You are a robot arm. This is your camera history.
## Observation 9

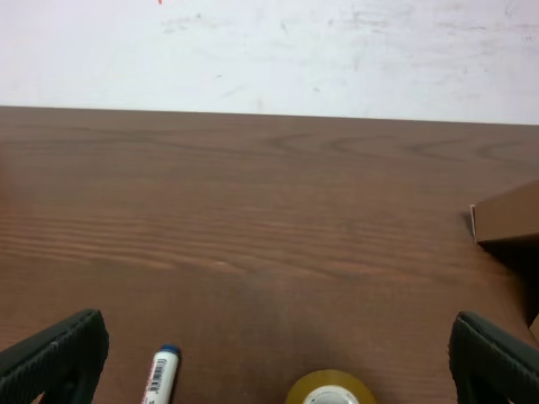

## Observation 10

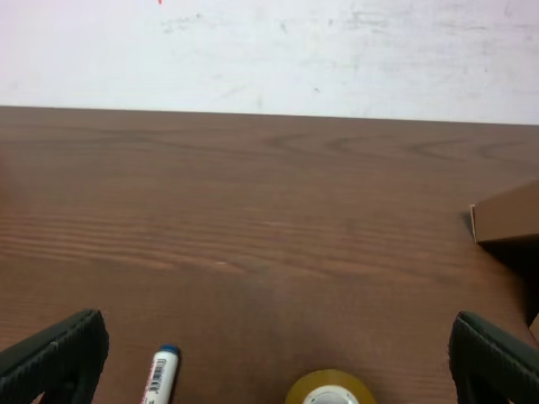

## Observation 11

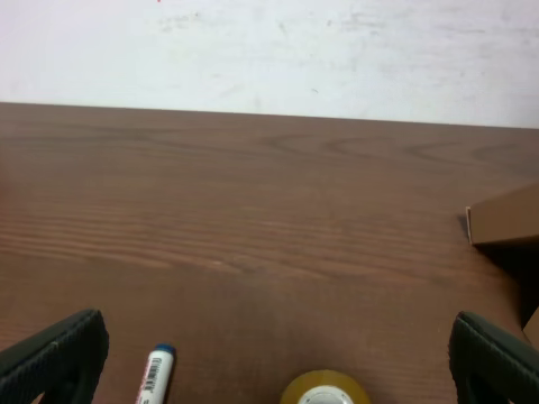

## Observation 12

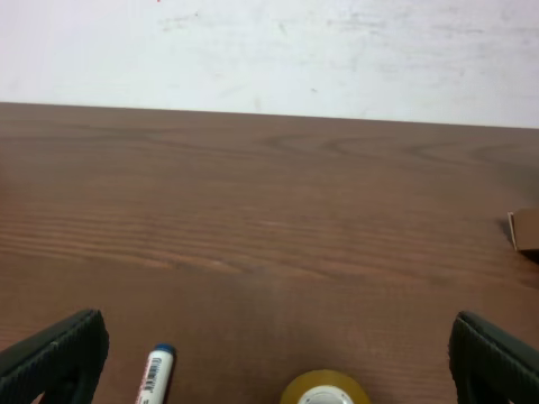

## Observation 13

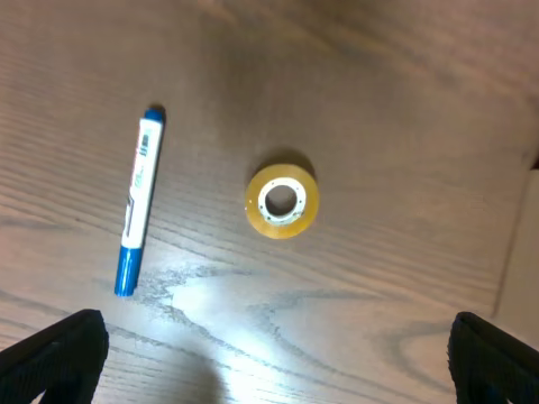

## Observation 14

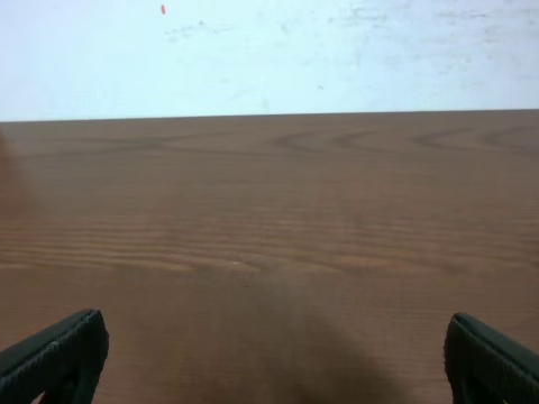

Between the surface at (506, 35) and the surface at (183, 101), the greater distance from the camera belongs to the surface at (183, 101).
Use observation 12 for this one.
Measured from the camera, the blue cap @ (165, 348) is 9.4 in away.
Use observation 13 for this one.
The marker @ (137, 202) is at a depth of 10.3 in.
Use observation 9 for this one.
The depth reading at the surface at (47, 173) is 17.6 in.
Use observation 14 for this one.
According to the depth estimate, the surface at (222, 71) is 21.6 in from the camera.
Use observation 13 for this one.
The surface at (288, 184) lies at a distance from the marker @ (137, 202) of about 4.3 in.
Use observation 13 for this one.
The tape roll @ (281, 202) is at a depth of 11.2 in.
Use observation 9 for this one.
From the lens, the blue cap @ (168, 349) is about 9.4 in away.
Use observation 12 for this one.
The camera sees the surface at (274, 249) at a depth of 13.3 in.
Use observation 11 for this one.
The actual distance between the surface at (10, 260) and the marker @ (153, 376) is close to 7.6 in.
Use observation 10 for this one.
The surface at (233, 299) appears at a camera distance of 11.4 in.
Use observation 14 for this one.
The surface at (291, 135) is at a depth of 21.3 in.
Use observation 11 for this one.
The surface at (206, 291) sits 11.6 in from the camera.
